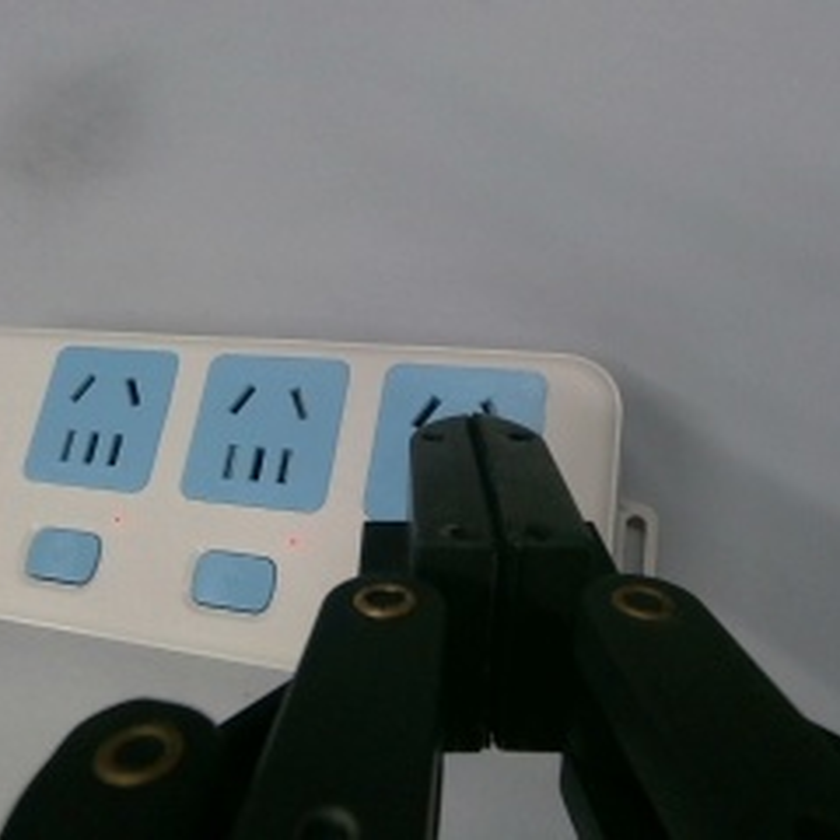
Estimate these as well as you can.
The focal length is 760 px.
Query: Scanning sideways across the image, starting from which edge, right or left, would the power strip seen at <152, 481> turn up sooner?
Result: left
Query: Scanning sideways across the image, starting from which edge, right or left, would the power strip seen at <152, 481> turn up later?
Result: right
